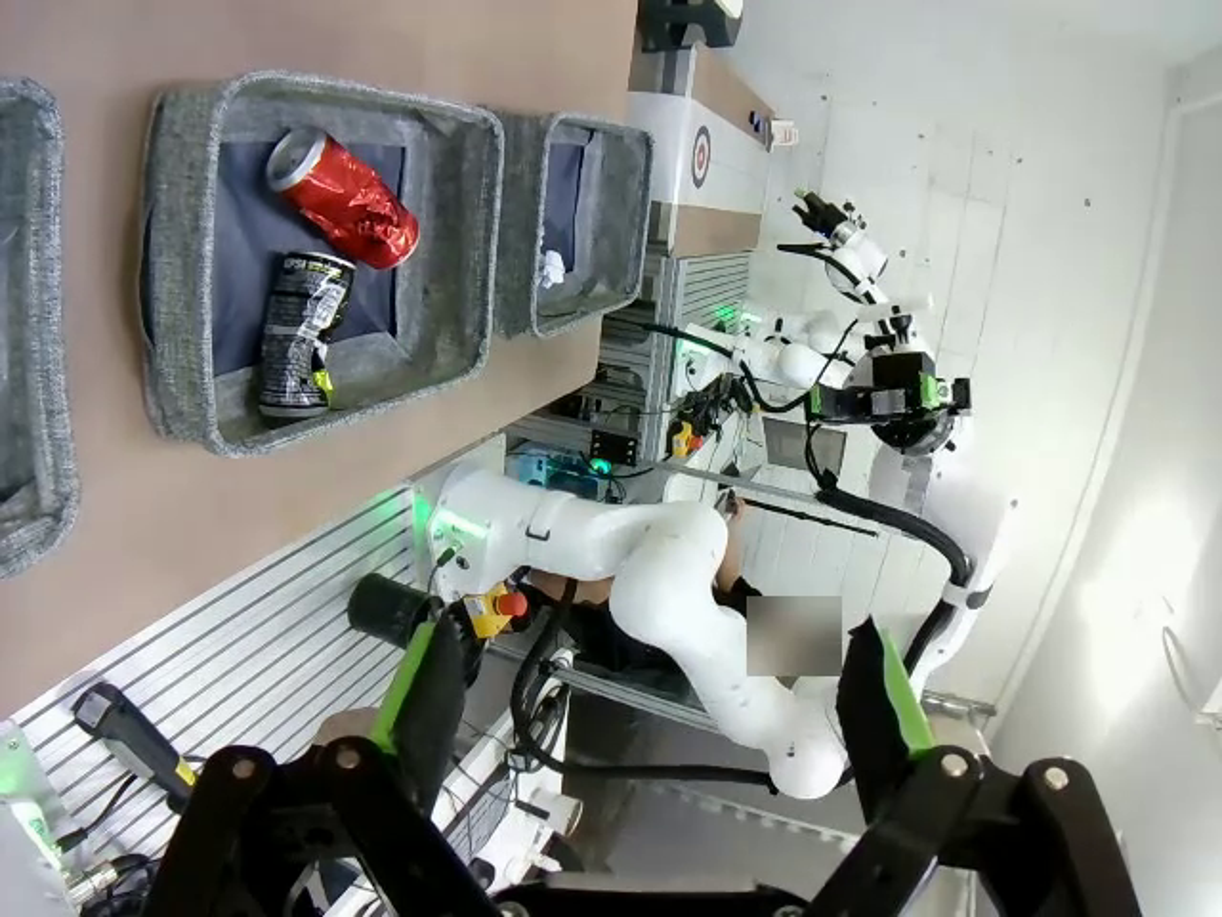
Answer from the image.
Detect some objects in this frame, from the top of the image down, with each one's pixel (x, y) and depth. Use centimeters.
1. gray fabric basket: [453, 151], 52.8 cm
2. red crushed can: [340, 193], 41.1 cm
3. gray fabric basket: [613, 205], 84.9 cm
4. black soda can: [308, 298], 41.7 cm
5. red emergency stop button: [508, 604], 107.4 cm

